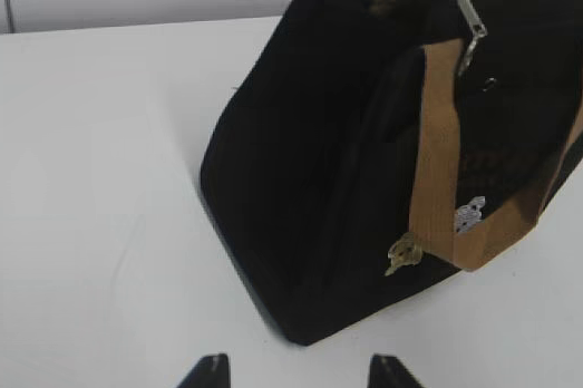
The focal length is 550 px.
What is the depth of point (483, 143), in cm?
30.3
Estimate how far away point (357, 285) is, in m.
0.352
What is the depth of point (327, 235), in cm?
33.1
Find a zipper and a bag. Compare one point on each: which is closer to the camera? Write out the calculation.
Zipper: pixel (475, 25), depth ~ 25.6 cm
Bag: pixel (311, 190), depth ~ 33.6 cm
Compare the depths: 25.6 < 33.6
Closer: zipper
